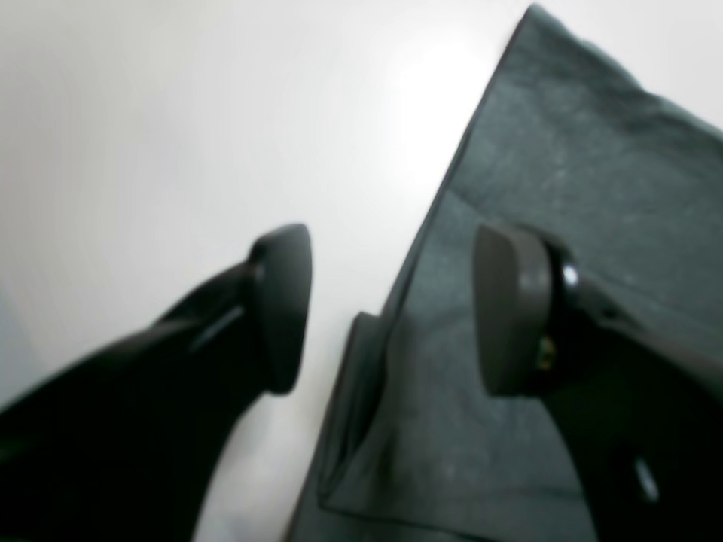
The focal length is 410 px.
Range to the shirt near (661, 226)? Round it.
It's about 7 inches away.

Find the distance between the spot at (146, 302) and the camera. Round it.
Estimated at 7 inches.

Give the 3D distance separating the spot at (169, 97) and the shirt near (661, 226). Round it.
Somewhere around 9 inches.

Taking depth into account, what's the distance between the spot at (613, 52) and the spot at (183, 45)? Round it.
Best guess: 8 inches.

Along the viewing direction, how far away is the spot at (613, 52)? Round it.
Its depth is about 7 inches.

